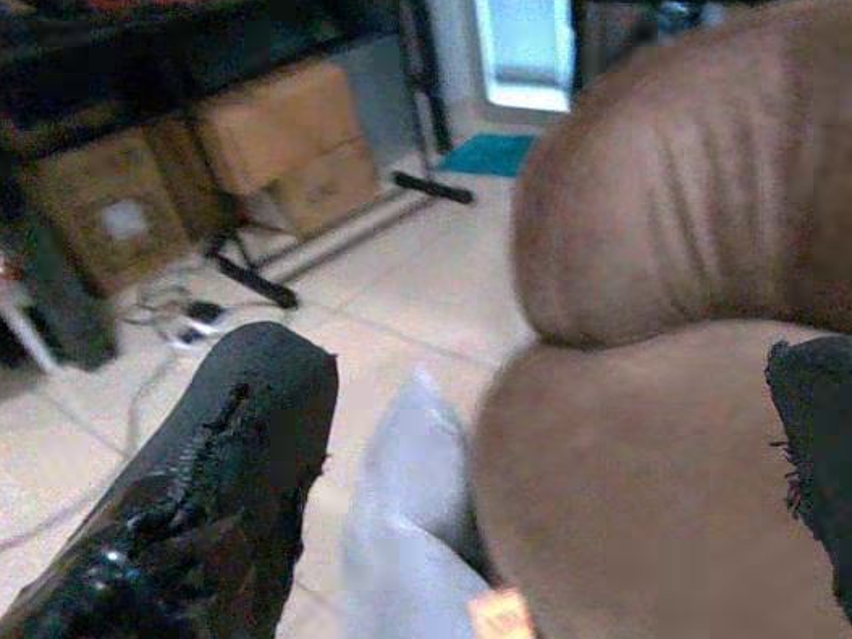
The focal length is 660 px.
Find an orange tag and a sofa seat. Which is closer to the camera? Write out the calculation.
Orange tag: at (500, 617), depth ≈ 53.7 cm
Sofa seat: at (629, 476), depth ≈ 61.3 cm
Comparison: 53.7 < 61.3
Closer to the camera: orange tag
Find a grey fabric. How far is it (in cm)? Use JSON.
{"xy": [411, 549], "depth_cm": 61.5}
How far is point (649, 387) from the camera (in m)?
0.72
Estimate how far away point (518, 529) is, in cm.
60.7
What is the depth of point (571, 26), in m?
1.09
